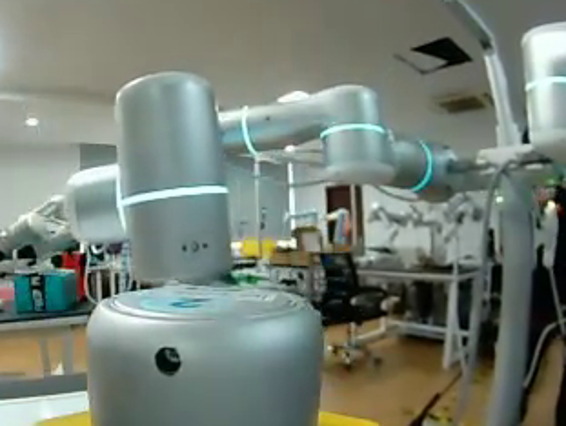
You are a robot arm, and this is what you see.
### Estimate the distance from the camera to point (459,264). In m, please. Number only.
3.22

### How far away does point (15,252) sit from the point where this was shot (m)? Number only.
1.39

### Depth estimate for point (62,40), please. In m, please. Number only.
2.47

### Let me know whether point (348,235) is farther from the camera than 10 m.
Nope.

### I want to know how far point (372,10) is from the camera. In m, please. Number only.
2.48

### Tell me how far into the scene point (11,354) sits, measured from the camera. In m, please. Number only.
2.56

### What's the as-the-crow-flies distance from point (62,40) to point (11,354) (m)? Number only.
2.71

### Looking at this photo, what's the depth of point (457,62) (m)? Number only.
3.18

